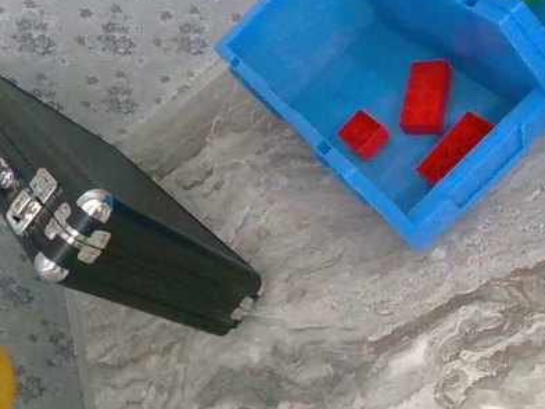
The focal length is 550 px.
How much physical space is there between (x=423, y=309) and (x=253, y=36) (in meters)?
0.274

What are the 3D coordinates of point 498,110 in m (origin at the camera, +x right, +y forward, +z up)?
(0.185, 0.440, 0.077)

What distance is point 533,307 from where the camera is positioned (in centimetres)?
37.9

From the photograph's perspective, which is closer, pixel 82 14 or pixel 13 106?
pixel 13 106

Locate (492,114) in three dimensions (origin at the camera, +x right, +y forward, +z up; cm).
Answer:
(18.1, 44.1, 7.4)

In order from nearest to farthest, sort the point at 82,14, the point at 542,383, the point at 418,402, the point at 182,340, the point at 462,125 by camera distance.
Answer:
the point at 542,383 → the point at 418,402 → the point at 462,125 → the point at 182,340 → the point at 82,14

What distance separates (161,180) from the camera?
0.623 m

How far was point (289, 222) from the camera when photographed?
1.677 feet

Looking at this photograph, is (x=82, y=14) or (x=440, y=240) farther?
(x=82, y=14)

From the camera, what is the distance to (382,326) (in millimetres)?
429

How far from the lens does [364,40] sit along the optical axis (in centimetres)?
53.7

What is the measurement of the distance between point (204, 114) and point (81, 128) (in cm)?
13.8

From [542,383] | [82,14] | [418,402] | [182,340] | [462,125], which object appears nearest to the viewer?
[542,383]

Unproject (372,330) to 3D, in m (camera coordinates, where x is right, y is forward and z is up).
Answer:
(0.078, 0.432, -0.098)

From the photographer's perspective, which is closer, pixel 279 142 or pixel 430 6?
pixel 430 6

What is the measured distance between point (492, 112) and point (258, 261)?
24.3cm

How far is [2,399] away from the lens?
9.3 centimetres

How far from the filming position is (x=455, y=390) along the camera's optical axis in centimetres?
38.6

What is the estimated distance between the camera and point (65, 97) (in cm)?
63.2

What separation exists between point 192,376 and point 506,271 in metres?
0.285

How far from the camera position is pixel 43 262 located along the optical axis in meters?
0.327

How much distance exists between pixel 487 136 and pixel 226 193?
27.3 centimetres

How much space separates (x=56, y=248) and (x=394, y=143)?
293mm
